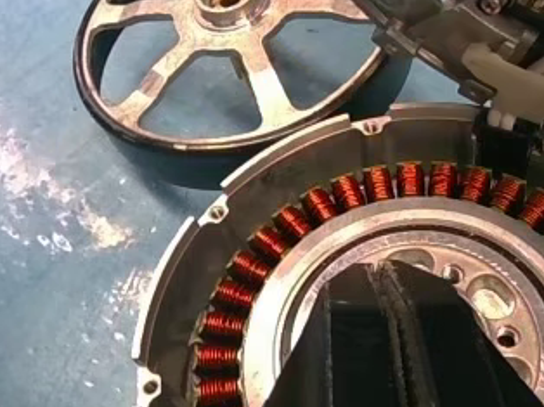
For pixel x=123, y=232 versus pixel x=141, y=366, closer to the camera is pixel x=141, y=366.
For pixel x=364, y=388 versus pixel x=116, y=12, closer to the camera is pixel x=364, y=388.
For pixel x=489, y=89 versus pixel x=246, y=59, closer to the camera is pixel x=489, y=89.
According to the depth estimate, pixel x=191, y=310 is 129 millimeters from the camera.
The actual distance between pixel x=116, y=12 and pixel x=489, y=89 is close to 105 millimeters.
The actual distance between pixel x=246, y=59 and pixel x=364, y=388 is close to 108 millimeters.
